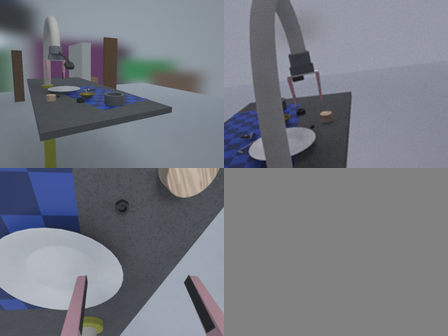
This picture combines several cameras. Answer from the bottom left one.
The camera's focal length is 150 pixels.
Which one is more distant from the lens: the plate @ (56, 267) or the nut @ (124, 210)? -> The plate
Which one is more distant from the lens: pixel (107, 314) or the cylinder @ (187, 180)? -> Pixel (107, 314)
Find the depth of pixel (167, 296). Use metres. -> 1.810 metres
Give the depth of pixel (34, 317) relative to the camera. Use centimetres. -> 38.7 centimetres
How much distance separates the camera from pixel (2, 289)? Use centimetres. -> 29.6 centimetres
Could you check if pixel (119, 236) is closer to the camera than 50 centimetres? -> Yes
